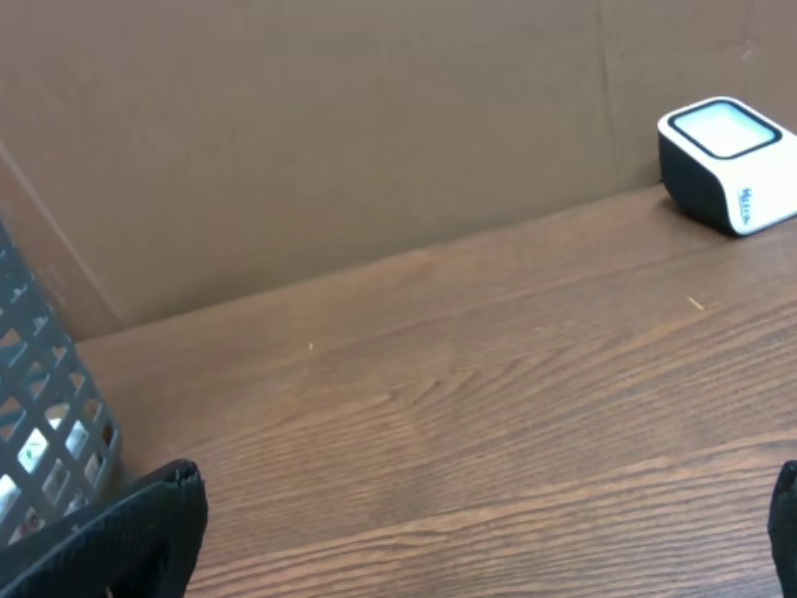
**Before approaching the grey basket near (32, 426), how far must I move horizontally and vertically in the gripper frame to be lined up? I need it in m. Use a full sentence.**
The alignment correction needed for the grey basket near (32, 426) in the tool frame is 0.25 meters to the left and 0.12 meters down.

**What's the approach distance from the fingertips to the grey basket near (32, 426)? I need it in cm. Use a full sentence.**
Measured along the approach axis, the fingertips are short of the grey basket near (32, 426) by 16 centimeters.

